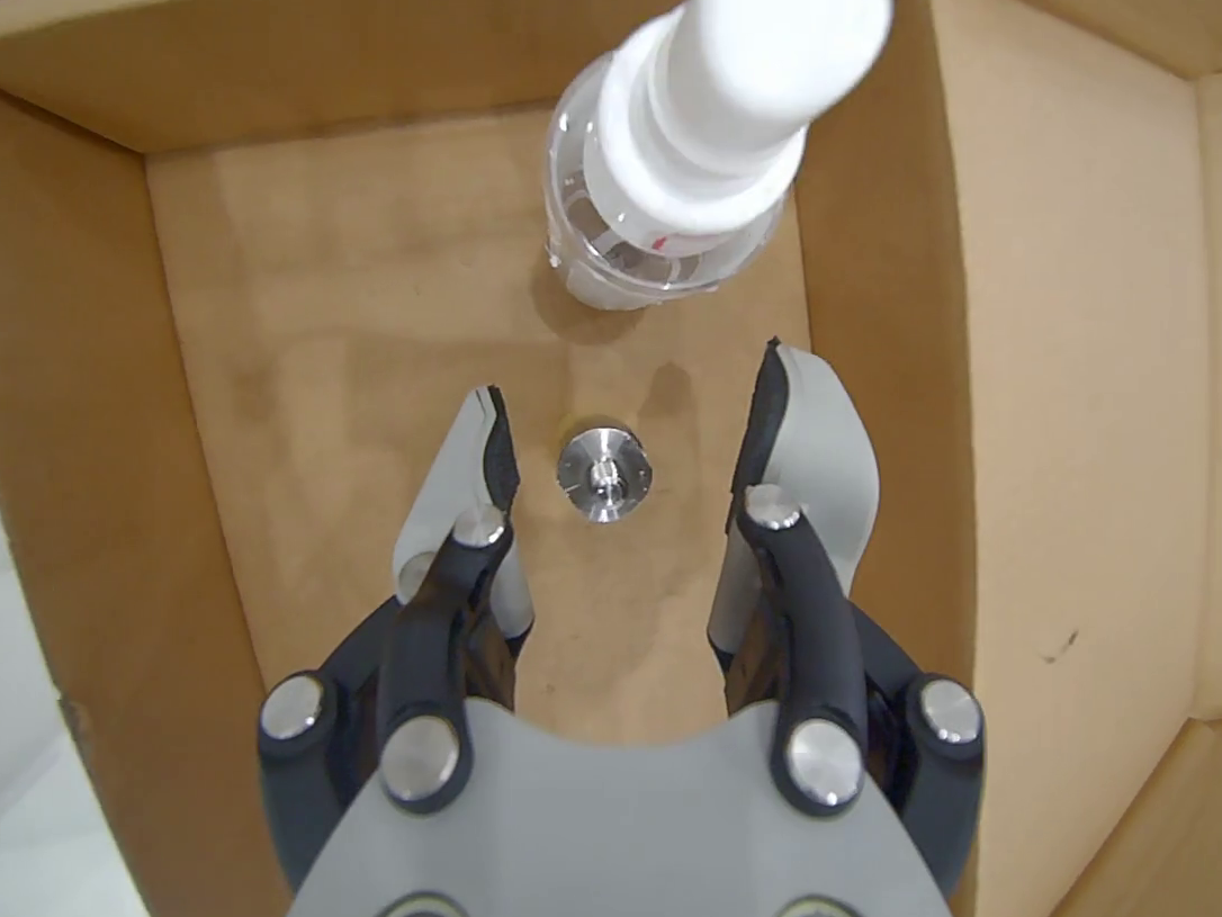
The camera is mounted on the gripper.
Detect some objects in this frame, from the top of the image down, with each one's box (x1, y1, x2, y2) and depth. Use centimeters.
1. small round metal part: [744, 484, 801, 530], 8.9 cm
2. small round metal part: [451, 503, 506, 549], 8.9 cm
3. small round metal part: [260, 674, 324, 741], 6.8 cm
4. small round metal part: [919, 678, 983, 745], 6.7 cm
5. small round metal part: [379, 714, 460, 802], 5.6 cm
6. small round metal part: [785, 719, 864, 807], 5.6 cm

